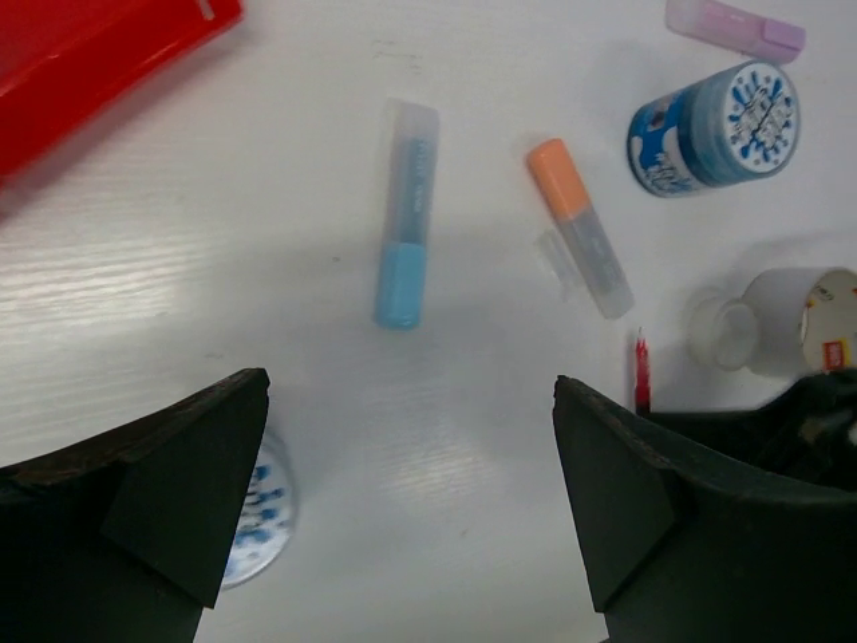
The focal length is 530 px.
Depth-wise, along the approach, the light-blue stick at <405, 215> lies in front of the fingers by 0.136 m.
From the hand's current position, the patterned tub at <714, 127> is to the right.
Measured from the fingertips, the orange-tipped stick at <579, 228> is 0.204 m away.
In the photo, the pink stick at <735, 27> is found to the right of the gripper.
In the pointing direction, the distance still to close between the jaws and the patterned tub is 0.180 m.
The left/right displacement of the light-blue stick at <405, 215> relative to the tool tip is 0.007 m to the left.
